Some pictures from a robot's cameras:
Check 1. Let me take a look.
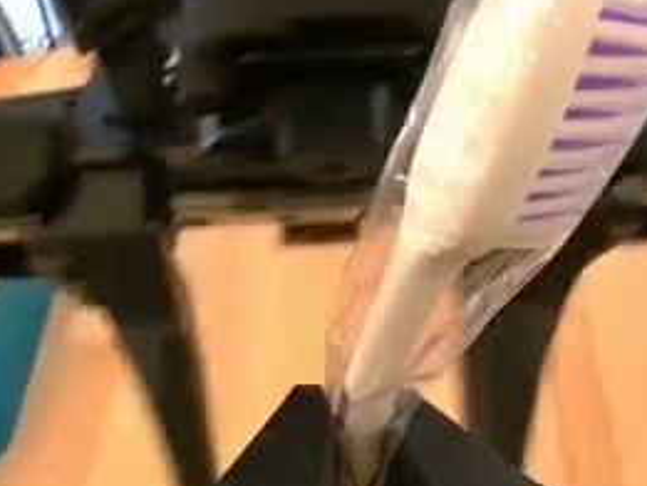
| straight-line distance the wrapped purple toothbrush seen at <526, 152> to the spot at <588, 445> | 33.0 cm |
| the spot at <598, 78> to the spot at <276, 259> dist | 43.1 cm |
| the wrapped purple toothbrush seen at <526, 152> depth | 7.9 cm |
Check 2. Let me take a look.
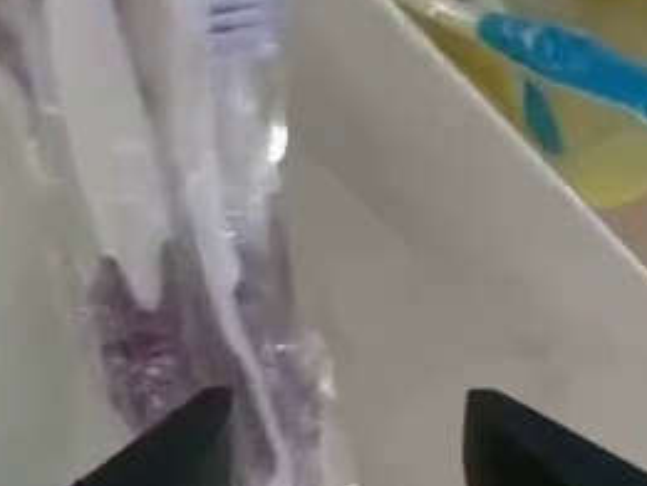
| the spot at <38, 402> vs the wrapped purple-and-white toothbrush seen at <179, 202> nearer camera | the wrapped purple-and-white toothbrush seen at <179, 202> |
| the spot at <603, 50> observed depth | 16.8 cm |
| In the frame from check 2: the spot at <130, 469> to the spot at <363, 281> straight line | 13.8 cm |
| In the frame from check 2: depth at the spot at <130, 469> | 7.6 cm |
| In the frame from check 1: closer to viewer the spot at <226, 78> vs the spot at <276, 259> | the spot at <226, 78> |
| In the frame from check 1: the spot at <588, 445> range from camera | 37.5 cm |
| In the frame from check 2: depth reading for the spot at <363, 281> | 21.1 cm |
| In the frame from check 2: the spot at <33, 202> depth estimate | 18.8 cm |
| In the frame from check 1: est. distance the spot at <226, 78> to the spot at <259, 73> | 0.6 cm |
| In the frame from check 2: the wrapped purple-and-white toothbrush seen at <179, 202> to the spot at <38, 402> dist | 8.4 cm |
